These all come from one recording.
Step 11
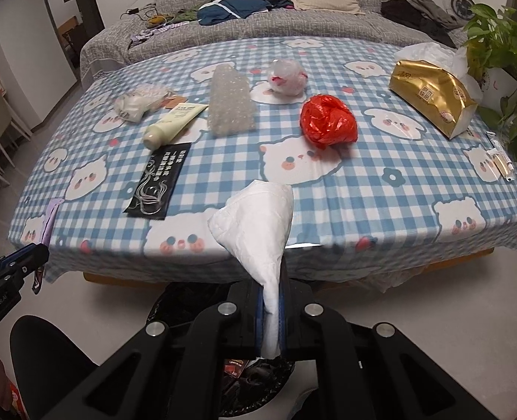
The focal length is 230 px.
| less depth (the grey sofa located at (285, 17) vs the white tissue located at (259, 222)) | The white tissue. |
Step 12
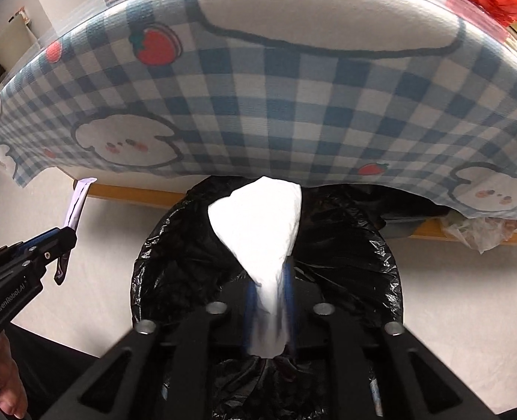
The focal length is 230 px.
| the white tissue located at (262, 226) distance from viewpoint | 13 cm. |
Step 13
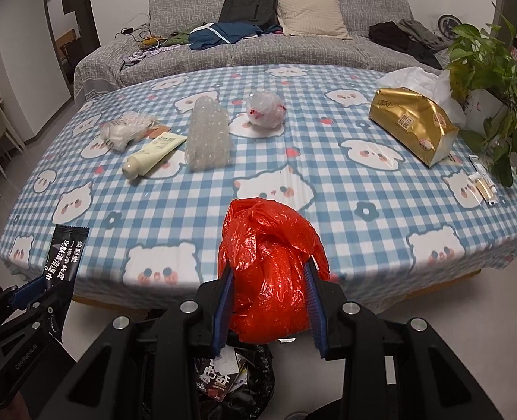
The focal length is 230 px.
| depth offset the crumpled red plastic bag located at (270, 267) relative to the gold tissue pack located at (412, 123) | -20 cm. |
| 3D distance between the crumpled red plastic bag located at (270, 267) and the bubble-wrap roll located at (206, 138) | 24 cm. |
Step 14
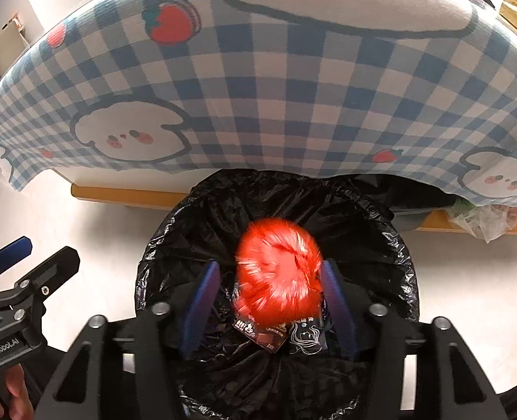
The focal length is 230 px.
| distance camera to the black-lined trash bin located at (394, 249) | 20 cm. |
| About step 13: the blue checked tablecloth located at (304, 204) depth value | 27 cm. |
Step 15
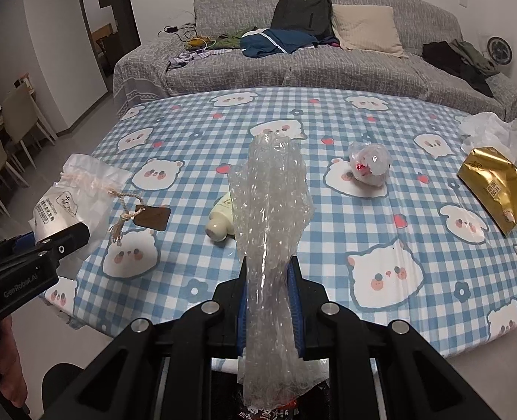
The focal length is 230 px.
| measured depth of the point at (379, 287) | 22 cm. |
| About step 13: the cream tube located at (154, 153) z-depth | 32 cm. |
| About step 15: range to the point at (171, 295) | 25 cm. |
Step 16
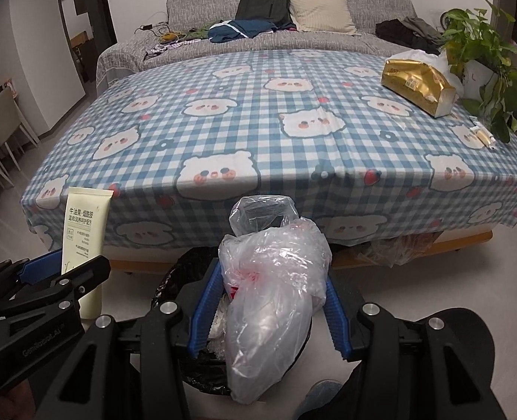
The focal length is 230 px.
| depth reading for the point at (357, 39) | 99 cm. |
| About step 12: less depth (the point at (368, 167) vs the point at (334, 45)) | The point at (334, 45). |
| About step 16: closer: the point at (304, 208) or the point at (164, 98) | The point at (304, 208). |
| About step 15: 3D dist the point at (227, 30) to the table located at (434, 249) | 157 cm. |
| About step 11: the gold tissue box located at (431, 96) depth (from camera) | 27 cm. |
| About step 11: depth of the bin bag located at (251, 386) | 35 cm. |
